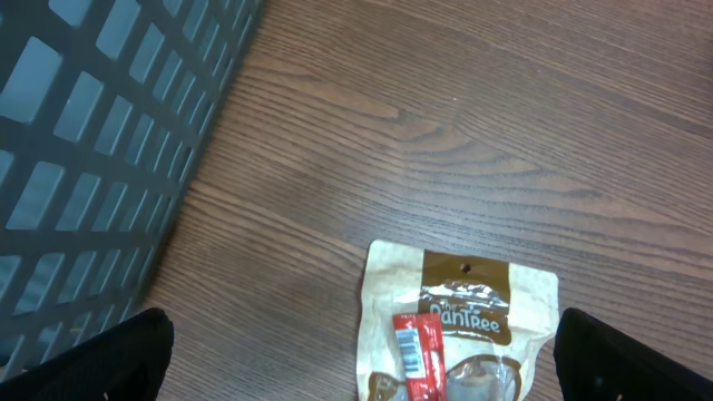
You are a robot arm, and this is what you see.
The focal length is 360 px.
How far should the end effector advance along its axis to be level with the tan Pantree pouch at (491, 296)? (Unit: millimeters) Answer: 153 millimeters or so.
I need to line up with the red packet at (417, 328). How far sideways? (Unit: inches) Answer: Probably 1.8 inches right.
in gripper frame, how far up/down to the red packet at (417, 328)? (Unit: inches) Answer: Move the gripper 5.4 inches down.
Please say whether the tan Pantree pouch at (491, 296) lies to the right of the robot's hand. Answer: Yes
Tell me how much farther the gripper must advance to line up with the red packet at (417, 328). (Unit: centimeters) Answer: 13.6 centimeters forward.
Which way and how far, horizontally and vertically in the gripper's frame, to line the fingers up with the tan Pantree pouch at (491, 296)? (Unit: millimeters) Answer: Move 107 millimeters right and 122 millimeters down.
